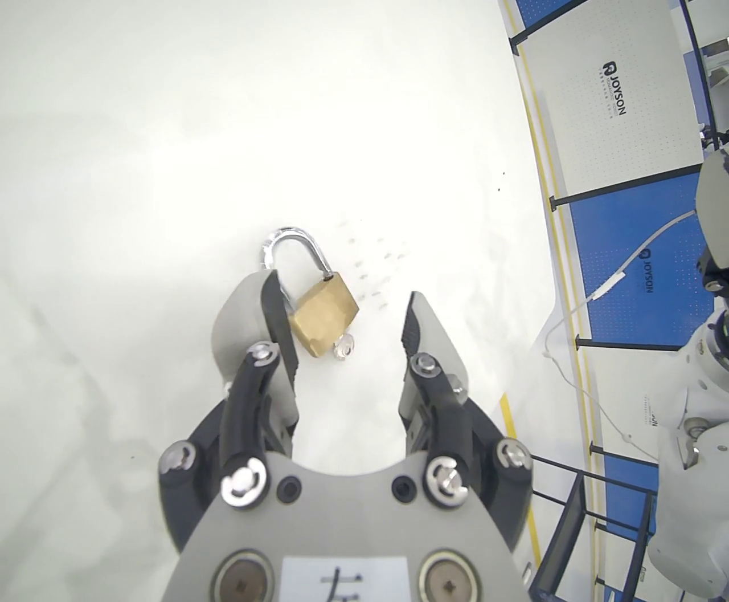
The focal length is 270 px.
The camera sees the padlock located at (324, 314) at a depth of 0.16 metres.
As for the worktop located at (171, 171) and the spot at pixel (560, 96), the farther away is the spot at pixel (560, 96).
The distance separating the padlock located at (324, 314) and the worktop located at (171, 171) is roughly 0.11 metres.
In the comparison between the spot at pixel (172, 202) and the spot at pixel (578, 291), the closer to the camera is the spot at pixel (172, 202).
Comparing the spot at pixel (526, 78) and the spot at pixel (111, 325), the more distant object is the spot at pixel (526, 78).
